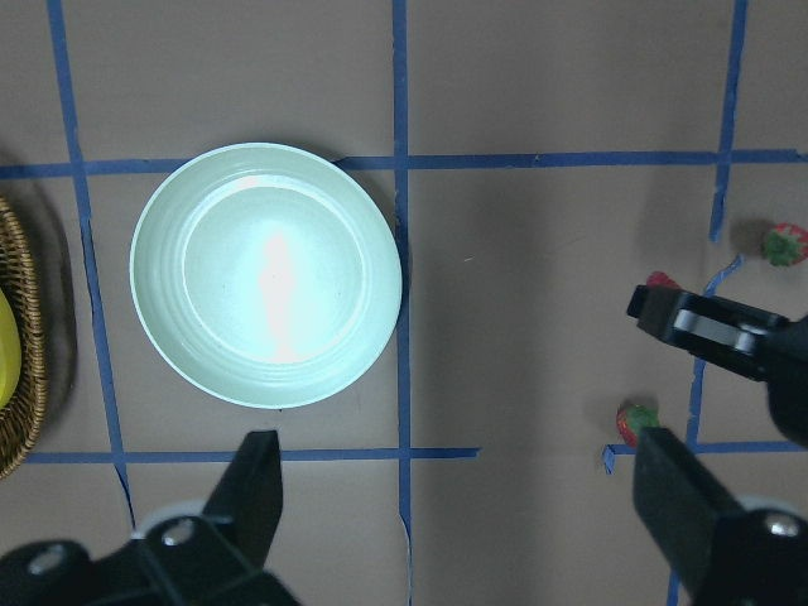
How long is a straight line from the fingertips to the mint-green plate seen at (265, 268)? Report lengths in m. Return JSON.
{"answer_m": 0.320}
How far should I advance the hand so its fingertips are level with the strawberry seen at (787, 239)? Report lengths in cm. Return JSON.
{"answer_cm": 28.4}
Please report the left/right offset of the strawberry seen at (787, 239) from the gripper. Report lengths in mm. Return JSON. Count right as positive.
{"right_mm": 252}
